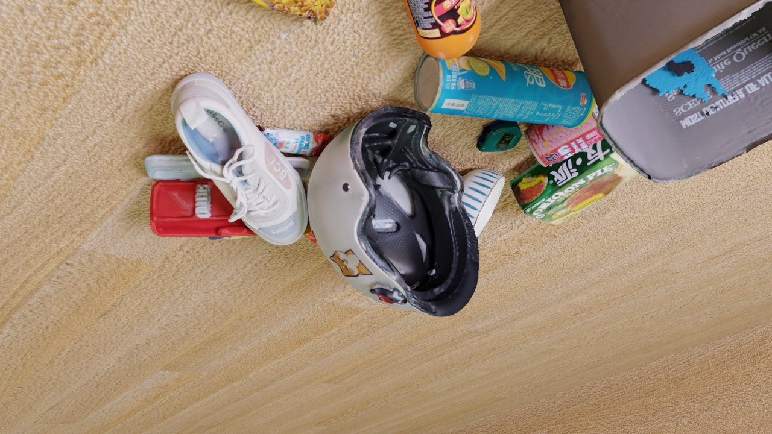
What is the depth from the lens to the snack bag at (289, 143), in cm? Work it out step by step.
Edges: (257, 127), (330, 137)
Real size across the line of sight ≈ 9.3 cm
Size in the image = √((330 − 257)² + (137 − 127)²) = 74 px
Focal length ≈ 550 px
Depth = focal length × real size ÷ size in the image = 550 × 9.3 ÷ 74 = 69.1 cm
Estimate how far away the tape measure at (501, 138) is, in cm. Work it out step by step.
Edges: (478, 137), (521, 137)
Real size across the line of sight ≈ 5.9 cm
Size in the image = 521 − 478 = 43 px
Depth = focal length × real size ÷ size in the image = 550 × 5.9 ÷ 43 = 75.5 cm
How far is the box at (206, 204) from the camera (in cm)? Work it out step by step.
Edges: (144, 164), (312, 167)
Real size across the line of sight ≈ 21.5 cm
Size in the image = √((312 − 144)² + (167 − 164)²) = 168 px
Depth = focal length × real size ÷ size in the image = 550 × 21.5 ÷ 168 = 70.4 cm
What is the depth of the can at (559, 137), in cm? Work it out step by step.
Edges: (530, 148), (598, 127)
Real size across the line of sight ≈ 9.6 cm
Size in the image = √((598 − 530)² + (148 − 127)²) = 71 px
Depth = focal length × real size ÷ size in the image = 550 × 9.6 ÷ 71 = 74.4 cm
